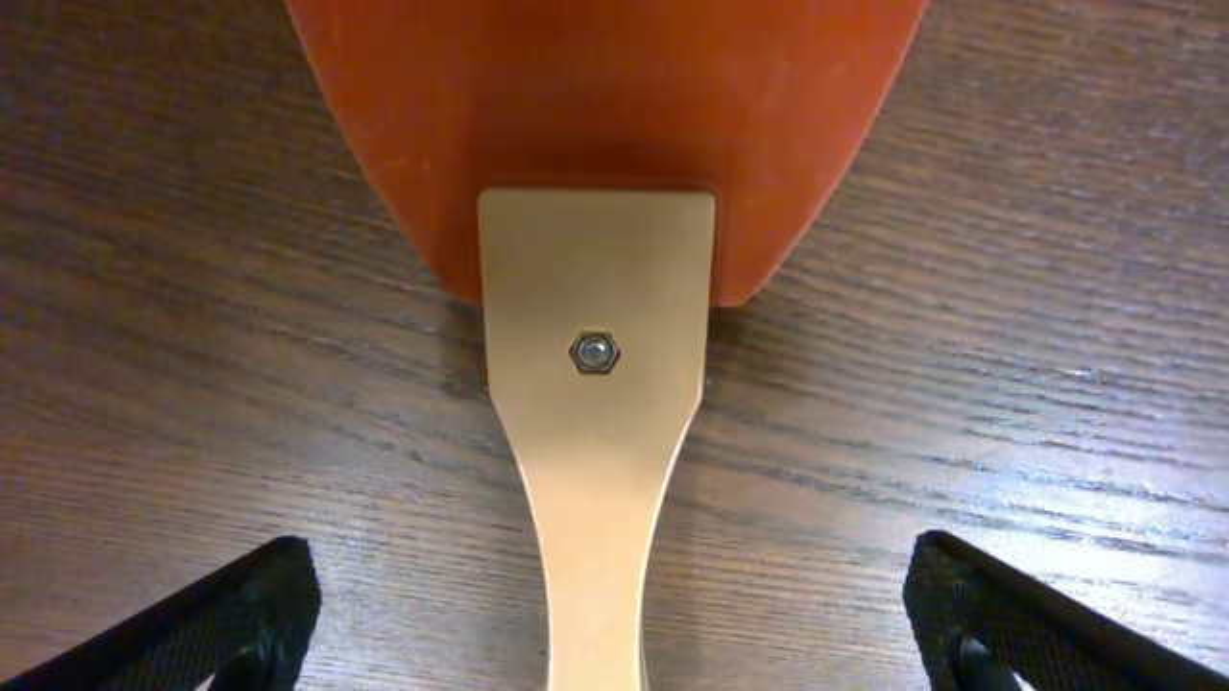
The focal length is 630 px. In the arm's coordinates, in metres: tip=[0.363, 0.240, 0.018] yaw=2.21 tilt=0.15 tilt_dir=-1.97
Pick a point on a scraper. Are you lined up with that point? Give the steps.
Scraper: at (598, 442)
Spot straight below the gripper: (615, 524)
Error right in the image ~ -0.002 m
Error up in the image ~ 0.015 m
Image right, in the arm's axes = (cos(yaw), sin(yaw)) = (cos(2.21), sin(2.21)) = (-0.597, 0.803)
Image up, in the arm's axes = (-sin(yaw), cos(yaw)) = (-0.803, -0.597)
Move = error right * image right + error up * image up = -0.002 * (-0.597, 0.803) + 0.015 * (-0.803, -0.597) = (-0.011, -0.011) m
Goal = tip + move = (0.363, 0.240) + (-0.011, -0.011) = (0.352, 0.229) m
Distance to move = sqrt((-0.011)**2 + (-0.011)**2) = 0.016 m
Lined up (within 0.02 m)? 0.016 < 0.02, so yes
